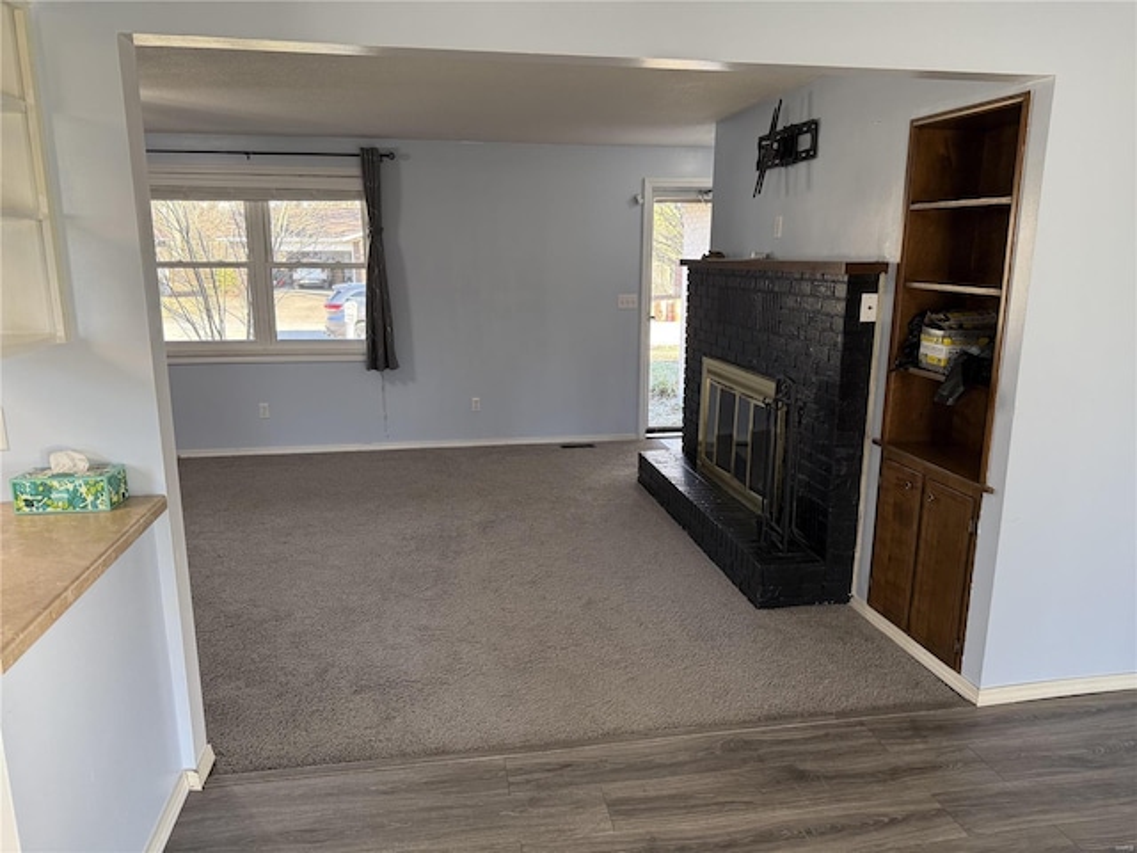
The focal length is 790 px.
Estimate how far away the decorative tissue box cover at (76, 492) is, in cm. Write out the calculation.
Endpoints: (11, 495), (128, 484)
Real size ≈ 27.8 cm
Size in the image = sqrt((128 - 11)^2 + (495 - 484)^2) = 118 px
Distance = focal length * real size / size in the image = 790 * 27.8 / 118 = 186.1 cm
